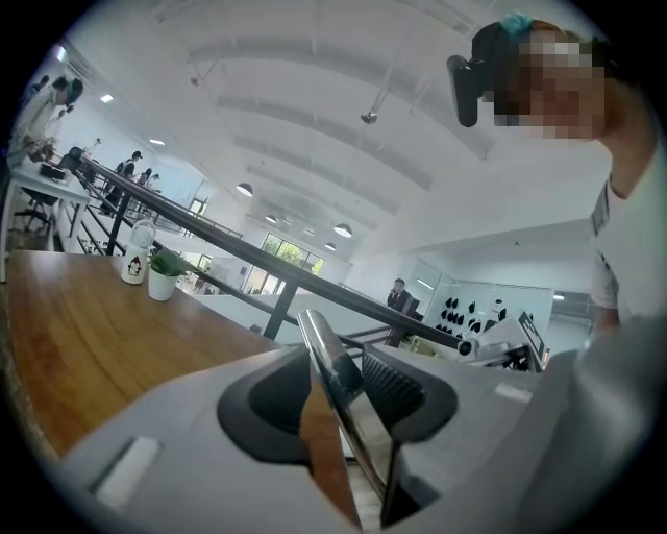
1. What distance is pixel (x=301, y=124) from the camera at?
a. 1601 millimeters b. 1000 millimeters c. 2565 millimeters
c
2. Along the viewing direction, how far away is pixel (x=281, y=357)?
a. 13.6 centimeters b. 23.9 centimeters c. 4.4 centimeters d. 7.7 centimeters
d
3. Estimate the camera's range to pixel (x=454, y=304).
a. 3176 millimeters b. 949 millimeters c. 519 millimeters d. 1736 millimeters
a
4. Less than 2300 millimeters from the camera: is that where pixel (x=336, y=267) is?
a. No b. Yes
a
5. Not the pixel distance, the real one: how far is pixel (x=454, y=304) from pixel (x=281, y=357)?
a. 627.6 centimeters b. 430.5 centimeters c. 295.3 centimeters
b
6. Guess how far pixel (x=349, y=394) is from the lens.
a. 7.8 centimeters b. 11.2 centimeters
a
